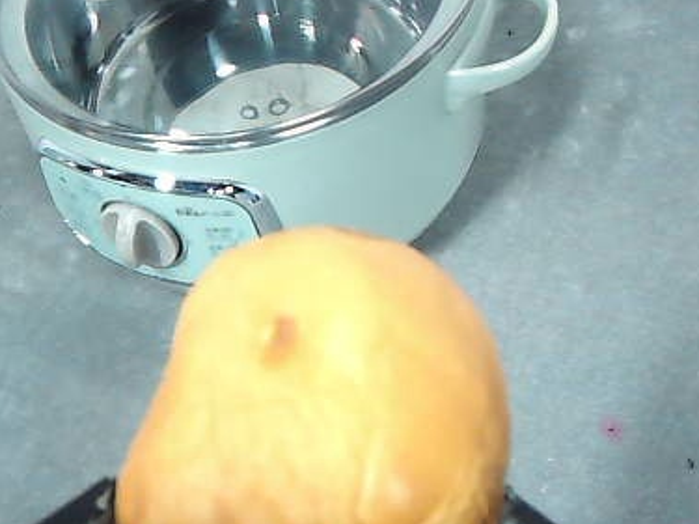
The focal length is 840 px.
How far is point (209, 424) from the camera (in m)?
0.10
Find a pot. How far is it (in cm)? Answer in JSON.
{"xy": [226, 79], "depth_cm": 51.5}
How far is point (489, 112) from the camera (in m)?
0.51
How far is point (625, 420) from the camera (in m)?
0.40
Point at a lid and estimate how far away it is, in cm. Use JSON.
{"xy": [142, 41], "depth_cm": 48.8}
